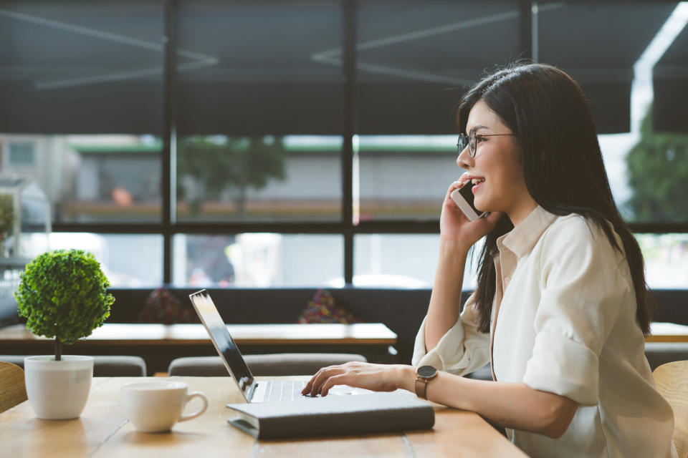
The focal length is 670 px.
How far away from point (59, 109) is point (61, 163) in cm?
41

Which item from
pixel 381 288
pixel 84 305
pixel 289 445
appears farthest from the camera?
pixel 381 288

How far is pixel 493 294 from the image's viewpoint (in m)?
1.65

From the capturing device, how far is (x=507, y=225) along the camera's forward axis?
1.70 meters

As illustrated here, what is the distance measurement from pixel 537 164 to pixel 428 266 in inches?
155

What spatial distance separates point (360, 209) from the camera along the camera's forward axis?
202 inches

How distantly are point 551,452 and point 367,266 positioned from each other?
386 centimetres

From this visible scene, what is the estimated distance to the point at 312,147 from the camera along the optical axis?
5.16 m

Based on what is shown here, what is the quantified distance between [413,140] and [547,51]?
1.27m

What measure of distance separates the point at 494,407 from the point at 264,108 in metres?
4.29

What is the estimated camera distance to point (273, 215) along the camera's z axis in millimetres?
5121

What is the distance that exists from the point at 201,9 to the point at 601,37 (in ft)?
10.3

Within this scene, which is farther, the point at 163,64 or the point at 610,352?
the point at 163,64

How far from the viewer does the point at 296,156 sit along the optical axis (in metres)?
5.16

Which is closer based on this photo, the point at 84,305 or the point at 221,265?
the point at 84,305

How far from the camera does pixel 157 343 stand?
3006 mm

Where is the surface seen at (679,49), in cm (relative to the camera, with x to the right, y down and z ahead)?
(260, -140, 521)

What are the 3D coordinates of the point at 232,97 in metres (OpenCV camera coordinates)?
(-0.85, -1.01, 5.14)

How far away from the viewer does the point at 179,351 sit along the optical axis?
319 centimetres

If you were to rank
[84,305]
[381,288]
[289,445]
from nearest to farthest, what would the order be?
1. [289,445]
2. [84,305]
3. [381,288]

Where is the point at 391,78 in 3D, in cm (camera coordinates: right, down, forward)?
(37, -117, 518)

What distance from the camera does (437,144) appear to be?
5.18 meters

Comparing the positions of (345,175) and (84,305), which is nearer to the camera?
(84,305)
